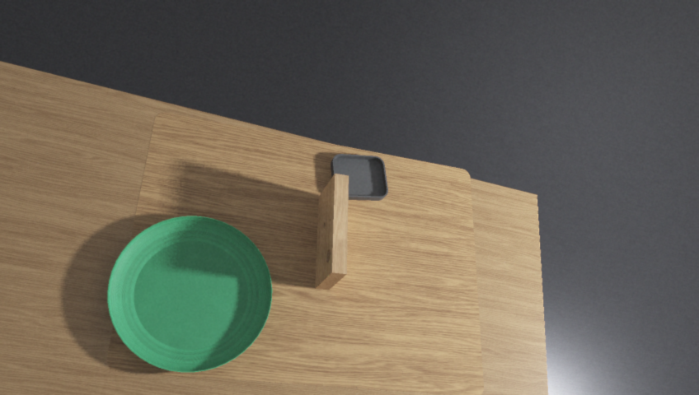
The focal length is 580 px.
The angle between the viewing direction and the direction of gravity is 30 deg.
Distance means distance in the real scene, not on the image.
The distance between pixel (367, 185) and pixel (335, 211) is 0.166 metres.
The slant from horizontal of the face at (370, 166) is 0 deg.
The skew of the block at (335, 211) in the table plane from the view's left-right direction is 89 deg.
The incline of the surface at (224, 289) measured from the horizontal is 0 deg.
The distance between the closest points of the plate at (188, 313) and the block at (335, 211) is 0.078 metres.
